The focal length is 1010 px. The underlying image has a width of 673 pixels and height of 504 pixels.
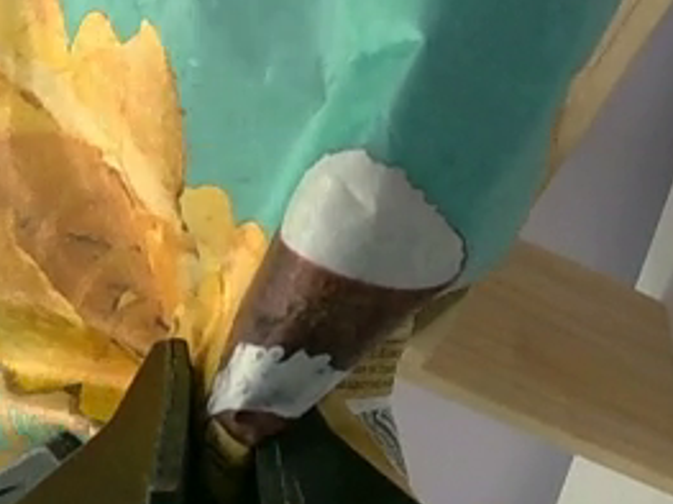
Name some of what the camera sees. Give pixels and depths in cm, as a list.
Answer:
- bag (170, 103): 13.2 cm

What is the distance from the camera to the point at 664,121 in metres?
0.95

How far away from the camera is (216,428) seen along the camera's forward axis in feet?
0.36

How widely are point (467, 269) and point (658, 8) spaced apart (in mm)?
425

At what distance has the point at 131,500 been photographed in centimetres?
8.7

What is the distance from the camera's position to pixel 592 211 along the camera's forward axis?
0.93 m

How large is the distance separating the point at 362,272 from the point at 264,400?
0.02 m

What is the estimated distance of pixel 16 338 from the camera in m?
0.17

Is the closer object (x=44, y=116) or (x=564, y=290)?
(x=44, y=116)

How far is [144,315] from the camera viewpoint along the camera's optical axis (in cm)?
14.9

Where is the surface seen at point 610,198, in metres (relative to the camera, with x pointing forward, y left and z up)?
(0.936, -0.245, 0.049)

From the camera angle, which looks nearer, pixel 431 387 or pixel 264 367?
pixel 264 367

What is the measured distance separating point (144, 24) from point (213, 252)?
0.108 ft

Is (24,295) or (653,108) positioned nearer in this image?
(24,295)

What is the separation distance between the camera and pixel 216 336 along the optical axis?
0.12 meters

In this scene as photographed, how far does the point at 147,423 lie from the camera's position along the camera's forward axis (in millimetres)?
109

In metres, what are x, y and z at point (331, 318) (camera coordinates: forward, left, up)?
(0.104, 0.001, -0.007)

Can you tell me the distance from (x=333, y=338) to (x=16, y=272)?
0.08m
